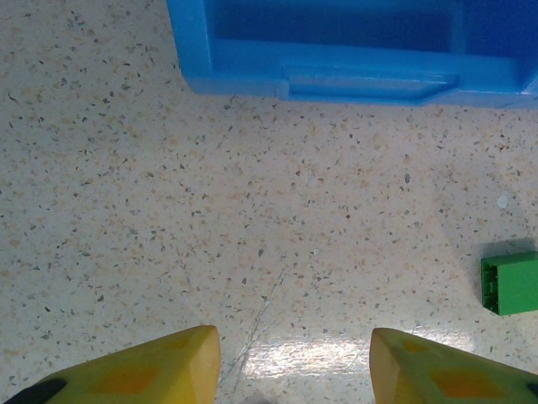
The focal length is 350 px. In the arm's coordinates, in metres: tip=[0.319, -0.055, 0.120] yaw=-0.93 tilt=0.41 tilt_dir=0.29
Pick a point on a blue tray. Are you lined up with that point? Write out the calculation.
Blue tray: at (493, 35)
Going straight down, the gripper lands at: (267, 261)
Offset right in the image ≈ 0.109 m
Offset up in the image ≈ 0.114 m
Image right, in the arm's axes = (cos(yaw), sin(yaw)) = (cos(-0.93), sin(-0.93)) = (0.598, -0.802)
Image up, in the arm's axes = (-sin(yaw), cos(yaw)) = (0.802, 0.598)
Move = offset right * image right + offset up * image up = 0.109 * (0.598, -0.802) + 0.114 * (0.802, 0.598) = (0.157, -0.019) m
Target = tip + move = (0.319, -0.055) + (0.157, -0.019) = (0.476, -0.074) m
Distance to move = sqrt(0.157^2 + (-0.019)^2) = 0.158 m
Lined up (within 0.02 m)? 0.158 >= 0.02, so no
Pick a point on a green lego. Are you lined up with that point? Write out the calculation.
Green lego: at (519, 281)
Going straight down, the gripper lands at: (267, 261)
Offset right in the image ≈ 0.146 m
Offset up in the image ≈ -0.014 m
Image right, in the arm's axes = (cos(yaw), sin(yaw)) = (cos(-0.93), sin(-0.93)) = (0.598, -0.802)
Image up, in the arm's axes = (-sin(yaw), cos(yaw)) = (0.802, 0.598)
Move = offset right * image right + offset up * image up = 0.146 * (0.598, -0.802) + (-0.014) * (0.802, 0.598) = (0.076, -0.125) m
Target = tip + move = (0.319, -0.055) + (0.076, -0.125) = (0.395, -0.180) m
Distance to move = sqrt(0.076^2 + (-0.125)^2) = 0.146 m
Lined up (within 0.02 m)? 0.146 >= 0.02, so no
